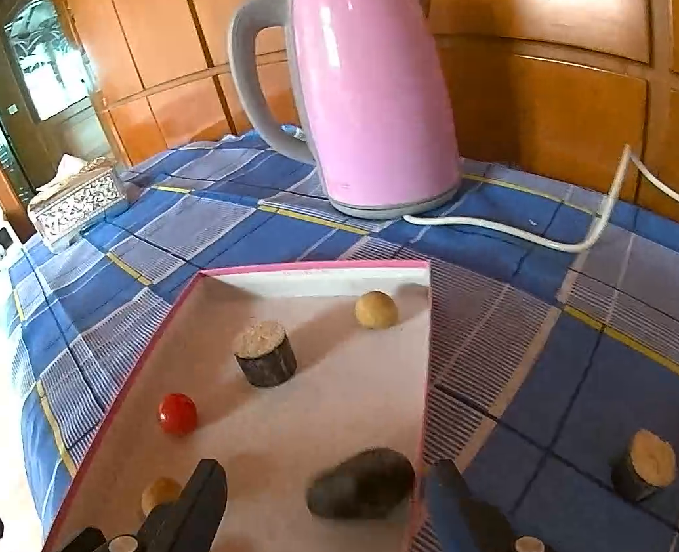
closer to camera (the checked cloth at (564,373) vs the spot at pixel (41,129))	The checked cloth at (564,373).
the spot at pixel (464,415) depth value	20.0 cm.
the spot at pixel (102,524) or the spot at pixel (63,390) farther away	The spot at pixel (63,390).
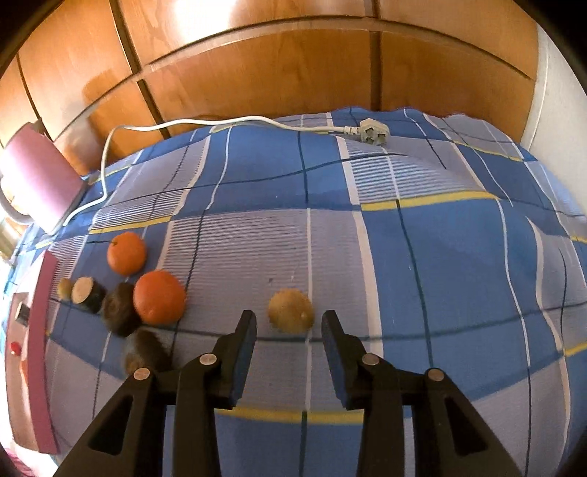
closer to camera (the tan round fruit at (291,311) vs the spot at pixel (224,170))	The tan round fruit at (291,311).
the blue checked cloth at (422,257) depth value	14.2 cm.
the spot at pixel (349,230) or the spot at pixel (422,281) farther away	The spot at pixel (349,230).
